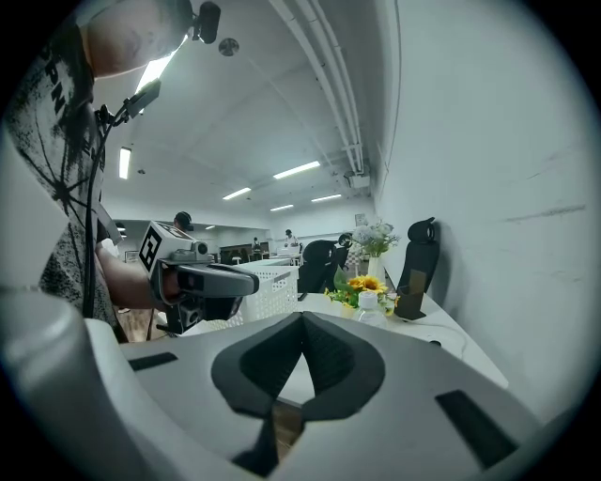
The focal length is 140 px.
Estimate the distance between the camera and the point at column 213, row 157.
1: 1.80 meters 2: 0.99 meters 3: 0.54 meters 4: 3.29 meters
4
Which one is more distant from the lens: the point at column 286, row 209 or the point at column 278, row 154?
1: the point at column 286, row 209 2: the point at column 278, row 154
1
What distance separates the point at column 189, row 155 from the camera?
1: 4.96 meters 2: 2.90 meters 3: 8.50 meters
2
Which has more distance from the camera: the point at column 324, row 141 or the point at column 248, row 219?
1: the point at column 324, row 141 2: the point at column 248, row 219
2
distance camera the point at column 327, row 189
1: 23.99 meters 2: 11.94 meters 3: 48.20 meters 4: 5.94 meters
4
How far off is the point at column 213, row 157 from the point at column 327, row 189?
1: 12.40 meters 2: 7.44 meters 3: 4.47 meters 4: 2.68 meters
3
